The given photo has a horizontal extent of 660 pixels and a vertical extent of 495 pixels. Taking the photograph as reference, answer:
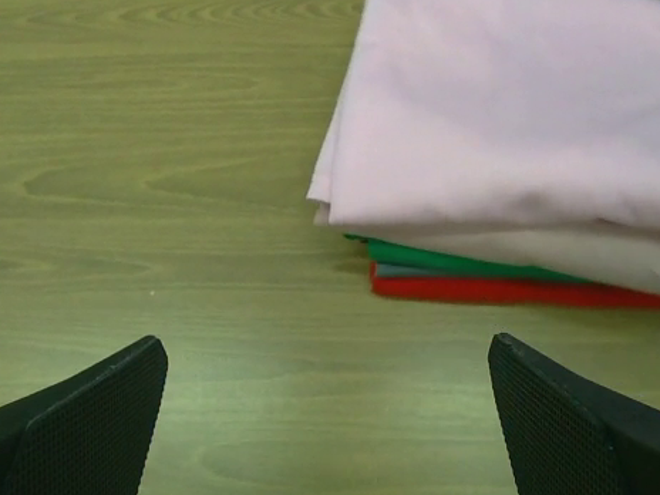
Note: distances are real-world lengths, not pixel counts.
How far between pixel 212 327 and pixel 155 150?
164 millimetres

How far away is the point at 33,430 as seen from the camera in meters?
0.088

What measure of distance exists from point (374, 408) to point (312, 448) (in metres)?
0.051

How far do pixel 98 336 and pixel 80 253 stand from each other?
71mm

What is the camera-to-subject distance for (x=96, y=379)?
112 millimetres

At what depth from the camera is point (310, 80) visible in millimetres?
481

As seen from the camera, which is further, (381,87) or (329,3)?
(329,3)

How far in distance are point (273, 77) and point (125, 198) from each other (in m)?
0.160

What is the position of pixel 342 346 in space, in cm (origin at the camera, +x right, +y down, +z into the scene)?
(0.9, 7.1, 40.0)

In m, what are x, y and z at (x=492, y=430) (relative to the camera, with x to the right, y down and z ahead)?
(0.110, 0.124, 0.368)

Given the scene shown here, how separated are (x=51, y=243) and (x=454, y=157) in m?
0.330

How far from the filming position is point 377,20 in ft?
1.217

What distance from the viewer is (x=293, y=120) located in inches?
18.48

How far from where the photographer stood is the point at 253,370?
0.401m

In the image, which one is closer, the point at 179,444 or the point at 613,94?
the point at 613,94

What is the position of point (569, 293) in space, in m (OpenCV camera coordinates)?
(0.163, 0.032, 0.374)

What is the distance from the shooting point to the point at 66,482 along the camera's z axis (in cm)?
9.7

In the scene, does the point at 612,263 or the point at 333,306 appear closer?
the point at 612,263

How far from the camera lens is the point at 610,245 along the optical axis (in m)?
0.306

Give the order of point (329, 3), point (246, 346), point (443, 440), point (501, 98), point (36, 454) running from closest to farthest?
point (36, 454) < point (501, 98) < point (443, 440) < point (246, 346) < point (329, 3)

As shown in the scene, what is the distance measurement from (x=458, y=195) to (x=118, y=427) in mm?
234

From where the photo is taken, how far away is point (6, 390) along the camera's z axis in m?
0.418

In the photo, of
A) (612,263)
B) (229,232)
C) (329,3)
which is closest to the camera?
(612,263)
